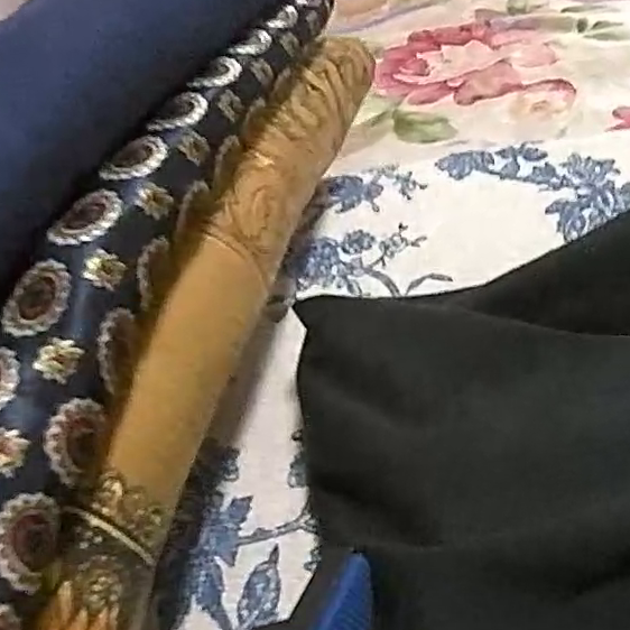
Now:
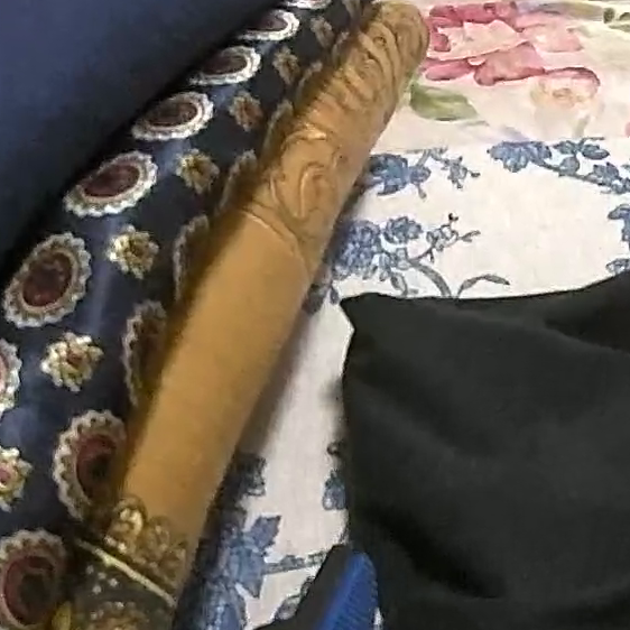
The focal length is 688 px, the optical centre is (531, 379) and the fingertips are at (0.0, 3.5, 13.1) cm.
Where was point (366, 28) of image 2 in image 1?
[308, 64]
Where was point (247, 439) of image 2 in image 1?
[219, 430]
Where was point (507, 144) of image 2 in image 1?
[454, 155]
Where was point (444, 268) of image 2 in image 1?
[394, 271]
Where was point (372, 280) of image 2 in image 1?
[330, 288]
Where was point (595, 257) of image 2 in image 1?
[533, 248]
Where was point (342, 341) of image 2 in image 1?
[298, 340]
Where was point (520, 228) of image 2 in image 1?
[464, 229]
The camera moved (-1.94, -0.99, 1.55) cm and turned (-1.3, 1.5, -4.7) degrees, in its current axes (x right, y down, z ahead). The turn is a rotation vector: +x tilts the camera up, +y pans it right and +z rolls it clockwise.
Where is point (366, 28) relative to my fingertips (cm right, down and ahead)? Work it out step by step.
Same point in image 1: (308, 64)
Lens distortion: too large to triangulate
Depth by eye ≈ 17.2 cm
Right of the camera ≈ -4.7 cm
Down from the camera ≈ -9.9 cm
Offset = (right, down, depth) − fingertips = (-4.7, -9.9, 17.2) − (0.0, 3.5, 13.1) = (-4.7, -13.4, 4.1) cm
Between the fingers? no
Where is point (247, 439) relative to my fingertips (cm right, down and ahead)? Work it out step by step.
Same point in image 1: (219, 430)
Lens distortion: too large to triangulate
Depth by eye ≈ 14.2 cm
Right of the camera ≈ -6.3 cm
Down from the camera ≈ 1.3 cm
Offset = (right, down, depth) − fingertips = (-6.3, 1.3, 14.2) − (0.0, 3.5, 13.1) = (-6.3, -2.2, 1.1) cm
Between the fingers? no
